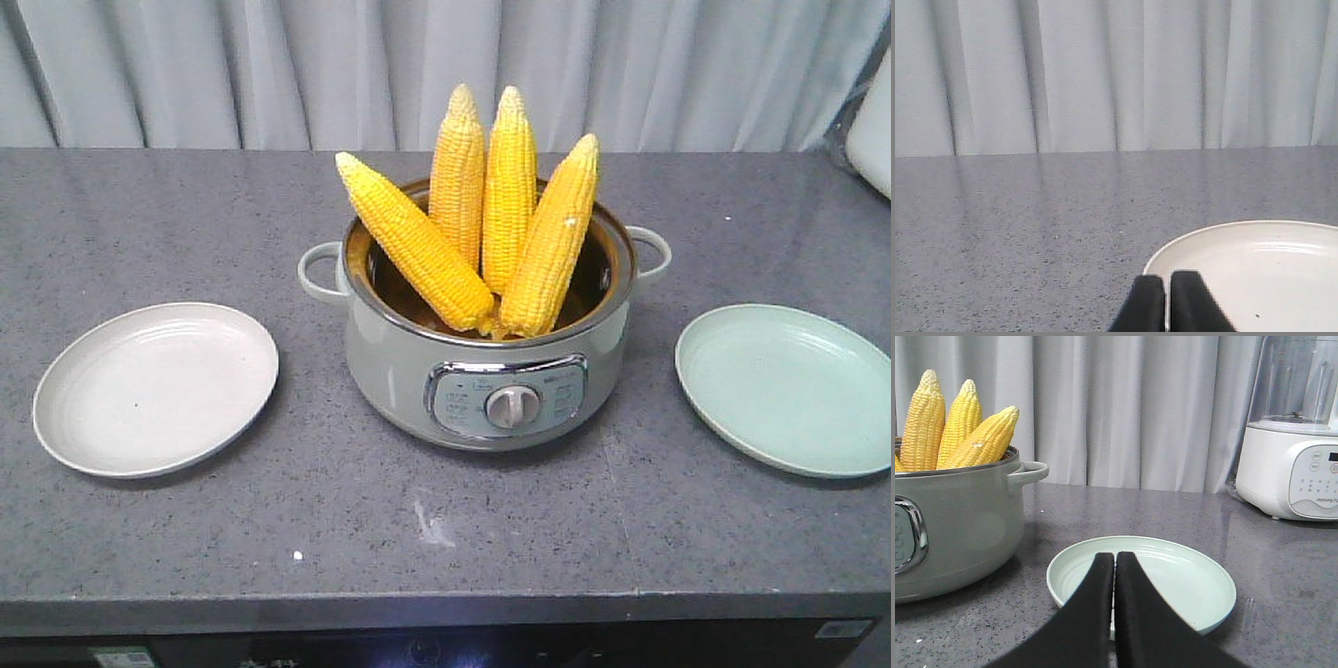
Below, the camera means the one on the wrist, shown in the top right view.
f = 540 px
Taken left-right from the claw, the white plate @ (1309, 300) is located 10 cm to the right.
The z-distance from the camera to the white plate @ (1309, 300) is 37 cm.
